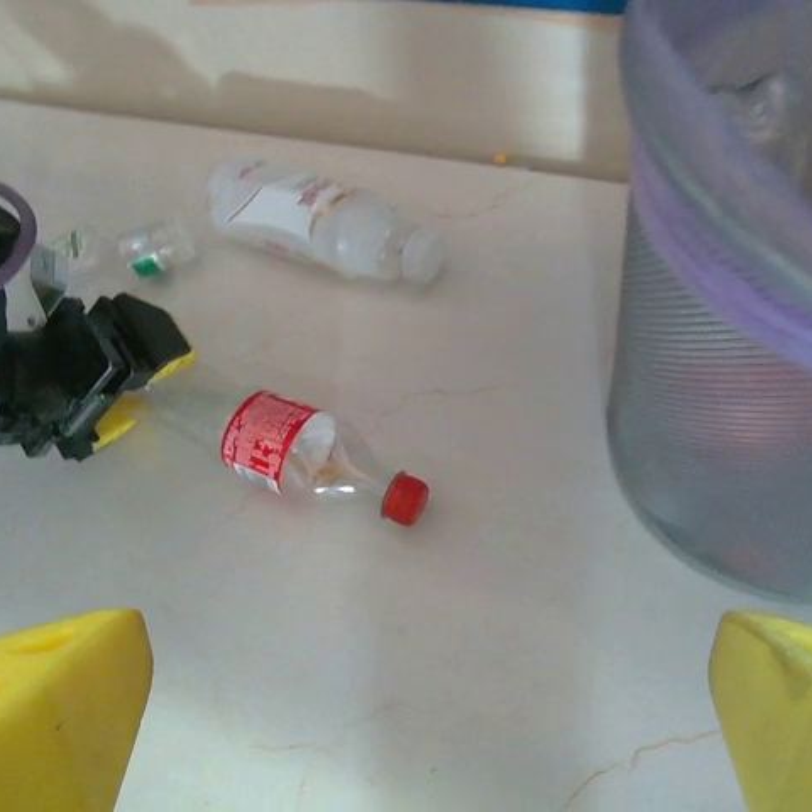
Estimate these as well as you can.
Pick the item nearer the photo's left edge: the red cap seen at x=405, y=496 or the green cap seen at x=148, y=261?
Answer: the green cap
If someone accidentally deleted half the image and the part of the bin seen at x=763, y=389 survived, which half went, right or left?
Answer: left
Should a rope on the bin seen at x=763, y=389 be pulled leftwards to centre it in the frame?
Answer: yes
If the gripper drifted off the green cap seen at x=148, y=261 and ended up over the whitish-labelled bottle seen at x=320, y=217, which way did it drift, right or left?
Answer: right
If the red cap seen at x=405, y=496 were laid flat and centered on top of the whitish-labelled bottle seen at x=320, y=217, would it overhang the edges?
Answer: no
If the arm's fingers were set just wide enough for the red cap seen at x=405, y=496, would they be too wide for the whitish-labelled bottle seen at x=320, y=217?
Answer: no
